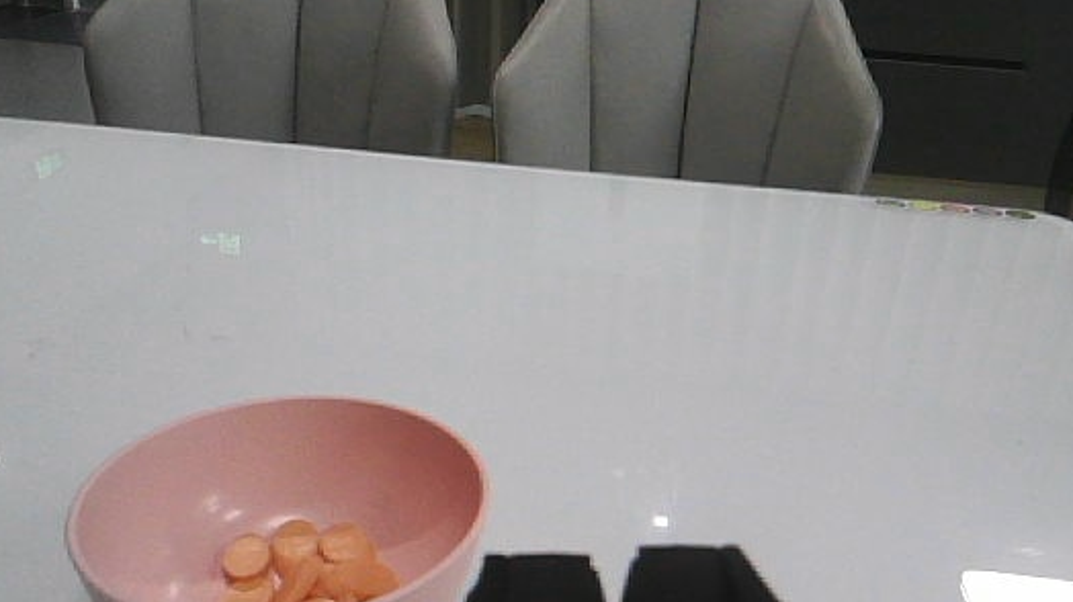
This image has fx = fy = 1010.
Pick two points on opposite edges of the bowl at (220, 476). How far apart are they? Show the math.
Real size ≈ 12.2 cm
Edge pixels: (68, 547), (474, 547)
Apparent size = 474 − 68 = 406 px
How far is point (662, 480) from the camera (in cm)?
47.2
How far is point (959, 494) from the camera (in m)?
0.483
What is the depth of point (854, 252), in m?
0.771
